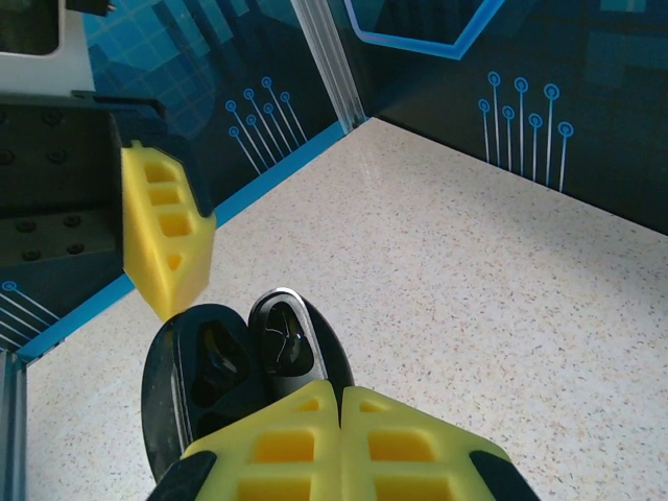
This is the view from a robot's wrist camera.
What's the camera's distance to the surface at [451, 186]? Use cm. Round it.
The depth is 56cm.
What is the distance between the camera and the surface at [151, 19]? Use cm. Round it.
The depth is 57cm.
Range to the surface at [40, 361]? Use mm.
That's 621mm.
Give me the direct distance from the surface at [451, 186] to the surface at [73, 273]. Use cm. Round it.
62cm or so.
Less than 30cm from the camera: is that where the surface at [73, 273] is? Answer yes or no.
No
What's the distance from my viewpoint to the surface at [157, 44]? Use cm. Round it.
The camera is 58cm from the surface at [157, 44].
